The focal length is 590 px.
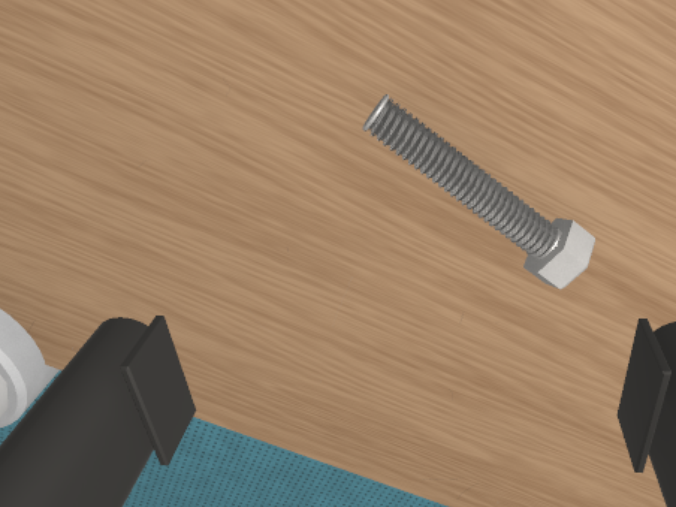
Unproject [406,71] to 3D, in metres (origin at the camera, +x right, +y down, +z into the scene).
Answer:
(0.027, -0.067, 0.218)

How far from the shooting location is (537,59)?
0.205 meters

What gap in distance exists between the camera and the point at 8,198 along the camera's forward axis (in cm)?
28.5

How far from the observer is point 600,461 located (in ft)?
0.998

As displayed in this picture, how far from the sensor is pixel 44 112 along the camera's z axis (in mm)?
259

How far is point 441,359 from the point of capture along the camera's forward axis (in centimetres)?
28.7

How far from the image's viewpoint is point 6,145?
0.271 metres

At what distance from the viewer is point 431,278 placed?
0.863ft

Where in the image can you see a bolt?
(482, 193)

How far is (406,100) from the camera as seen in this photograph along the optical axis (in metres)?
0.224
